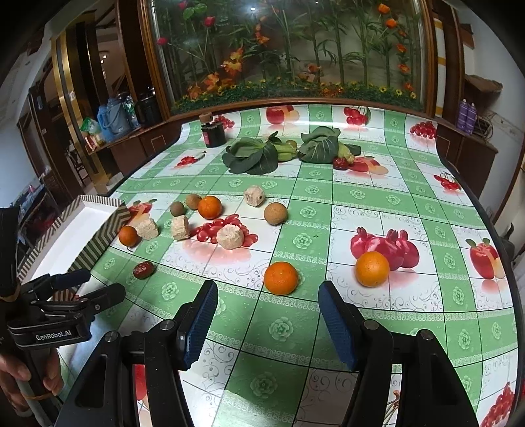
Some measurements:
the small orange @ (210, 206) grip opening	32 mm.
the round brown fruit @ (276, 212) width estimate	28 mm.
